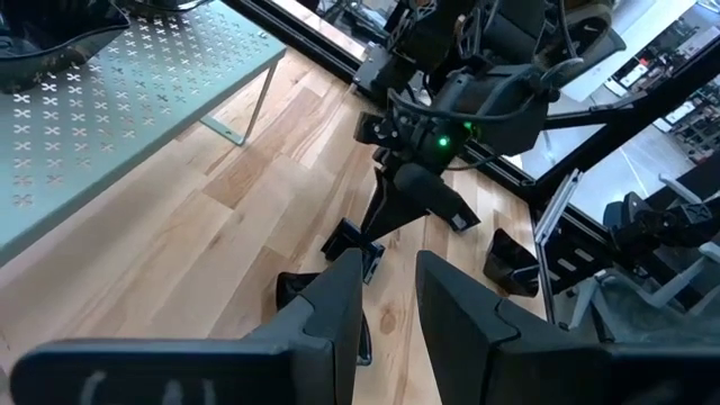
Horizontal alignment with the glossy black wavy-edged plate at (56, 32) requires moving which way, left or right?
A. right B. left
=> B
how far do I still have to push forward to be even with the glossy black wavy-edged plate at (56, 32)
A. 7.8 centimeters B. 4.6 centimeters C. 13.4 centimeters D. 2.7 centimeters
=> C
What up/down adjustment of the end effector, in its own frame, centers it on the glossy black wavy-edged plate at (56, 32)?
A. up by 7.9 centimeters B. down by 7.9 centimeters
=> A
